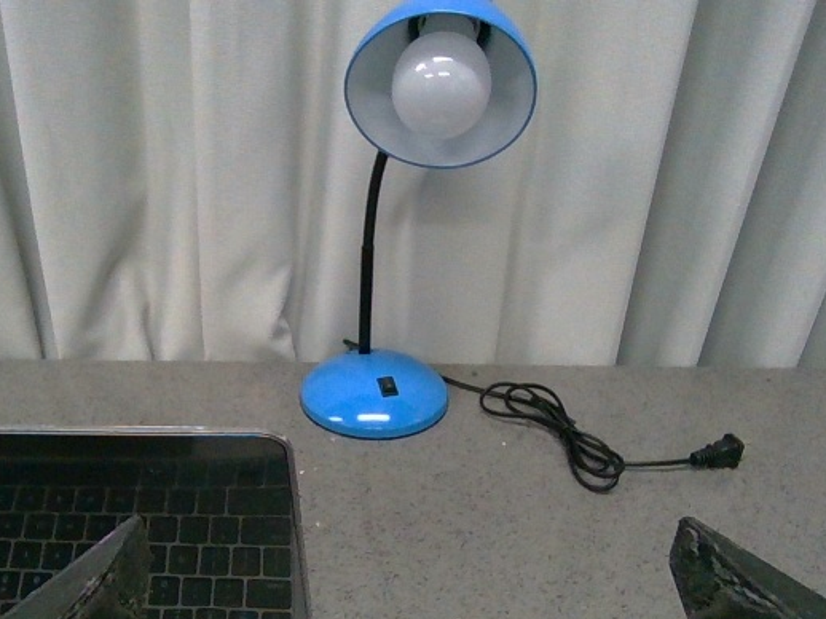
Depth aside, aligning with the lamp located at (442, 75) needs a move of 5 cm to the right and 4 cm up.
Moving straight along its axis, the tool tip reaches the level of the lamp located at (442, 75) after 33 cm.
